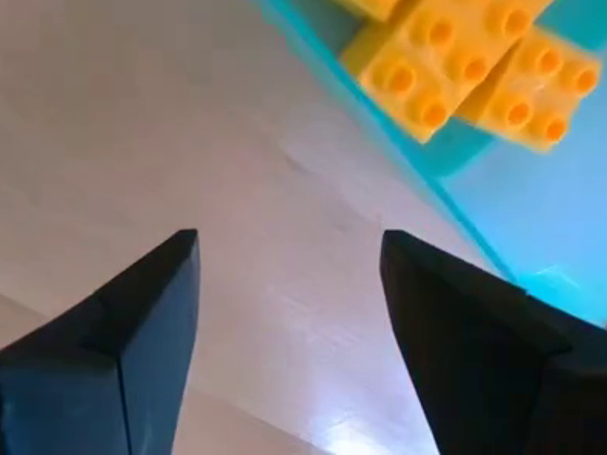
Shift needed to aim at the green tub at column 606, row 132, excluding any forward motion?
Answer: 0.14 m to the right; 0.00 m up
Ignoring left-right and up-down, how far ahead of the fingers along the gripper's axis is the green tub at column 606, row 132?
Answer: about 0.09 m
